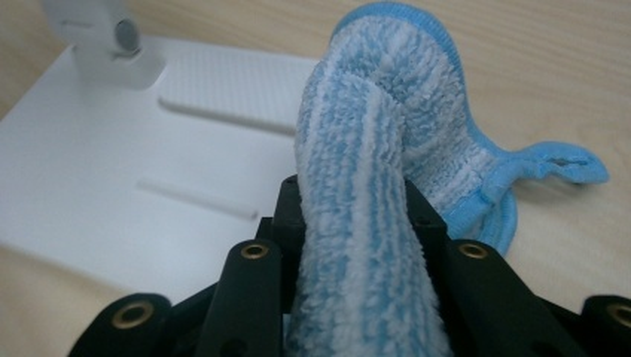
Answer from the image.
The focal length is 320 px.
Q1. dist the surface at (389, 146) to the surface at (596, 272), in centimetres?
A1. Just about 9.7 centimetres.

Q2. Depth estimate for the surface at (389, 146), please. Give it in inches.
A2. The depth is 3.3 inches.

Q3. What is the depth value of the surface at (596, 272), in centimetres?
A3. Looks like 11.5 centimetres.

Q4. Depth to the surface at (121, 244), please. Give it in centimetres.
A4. Close to 13.9 centimetres.

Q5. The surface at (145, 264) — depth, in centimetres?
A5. I'd say 13.3 centimetres.

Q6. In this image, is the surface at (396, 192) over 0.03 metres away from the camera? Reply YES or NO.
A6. YES

